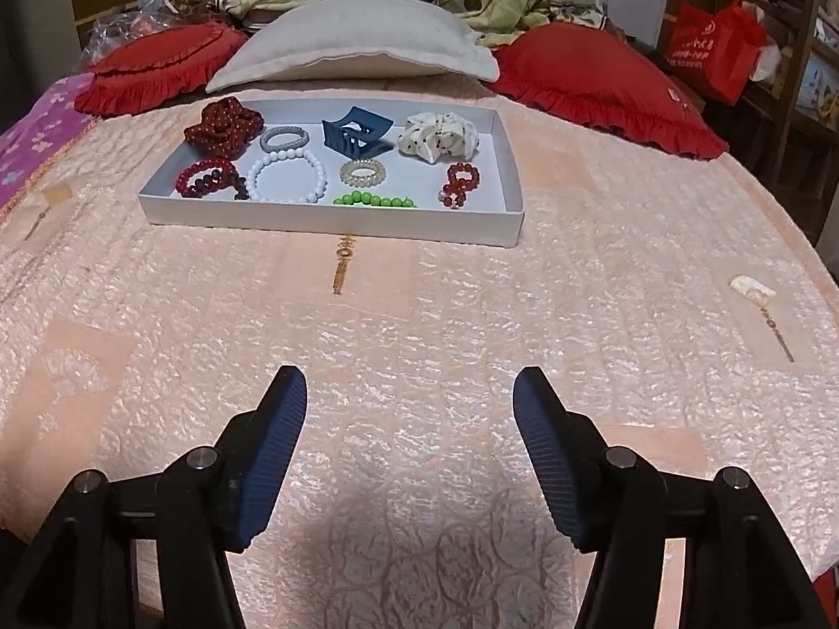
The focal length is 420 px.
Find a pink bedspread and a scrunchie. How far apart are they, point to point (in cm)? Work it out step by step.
Pink bedspread: pixel (400, 331), depth ≈ 26.6 cm
Scrunchie: pixel (440, 134), depth ≈ 40.3 cm
Offset in the image plane ≈ 17.9 cm
Depth offset = 40.3 - 26.6 = 13.7 cm
Distance = √(offset in the image plane² + depth offset²) = √(17.9² + 13.7²) = 22.5 cm
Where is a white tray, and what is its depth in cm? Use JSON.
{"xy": [332, 222], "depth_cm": 32.8}
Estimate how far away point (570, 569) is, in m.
0.156
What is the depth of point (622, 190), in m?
0.400
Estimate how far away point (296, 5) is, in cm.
82.5
